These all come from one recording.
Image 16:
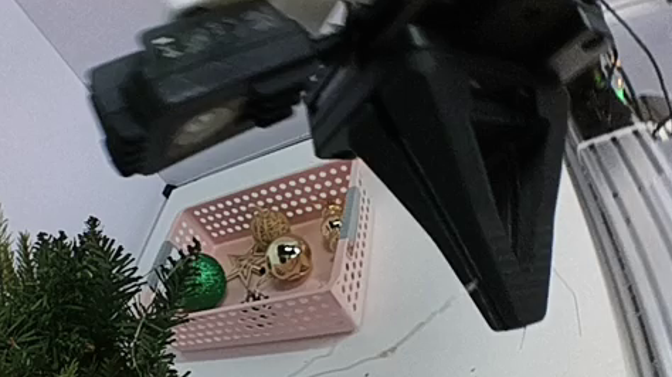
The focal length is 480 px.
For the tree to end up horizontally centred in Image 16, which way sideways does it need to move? Right.
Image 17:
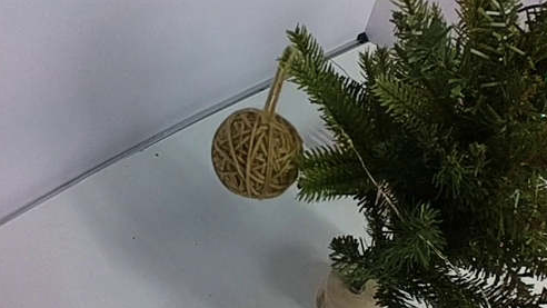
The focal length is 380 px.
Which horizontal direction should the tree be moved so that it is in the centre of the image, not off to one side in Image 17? Left.
